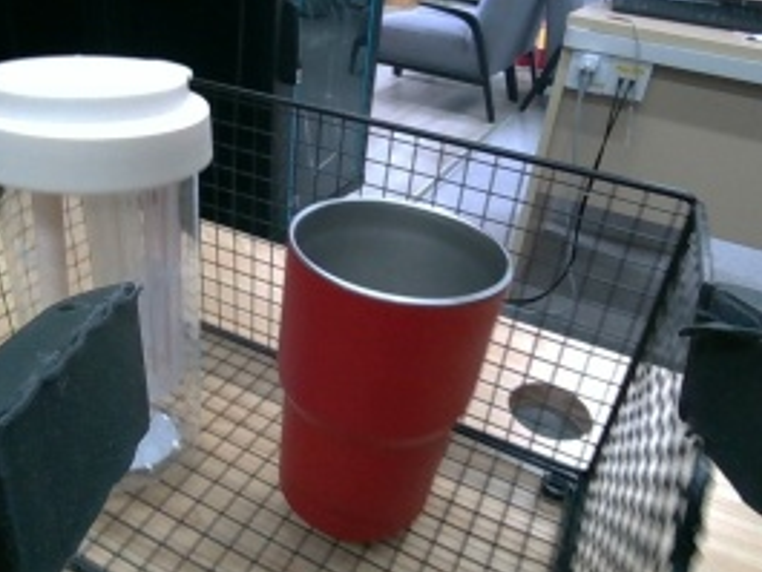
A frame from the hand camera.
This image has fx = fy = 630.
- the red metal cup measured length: 14.4 cm
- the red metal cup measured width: 7.5 cm
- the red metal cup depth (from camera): 27.9 cm
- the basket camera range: 29.9 cm
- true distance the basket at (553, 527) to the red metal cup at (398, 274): 14.5 cm
